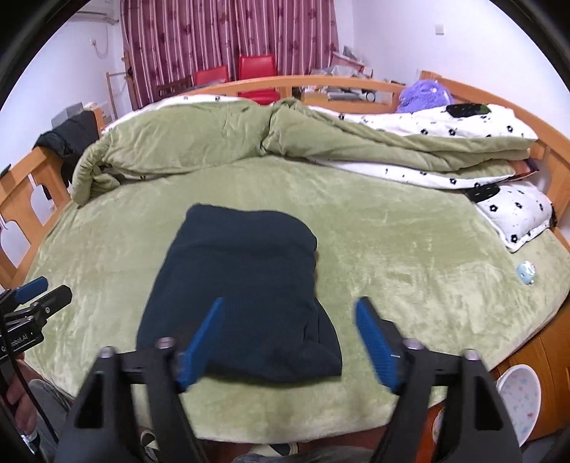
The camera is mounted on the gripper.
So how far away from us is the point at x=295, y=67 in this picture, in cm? 181.0 cm
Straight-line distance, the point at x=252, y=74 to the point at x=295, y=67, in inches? 20.8 in
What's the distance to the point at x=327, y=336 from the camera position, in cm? 25.3 cm
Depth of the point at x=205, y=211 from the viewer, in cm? 44.1 cm
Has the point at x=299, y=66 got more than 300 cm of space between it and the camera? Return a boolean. false
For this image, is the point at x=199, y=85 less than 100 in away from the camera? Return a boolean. true
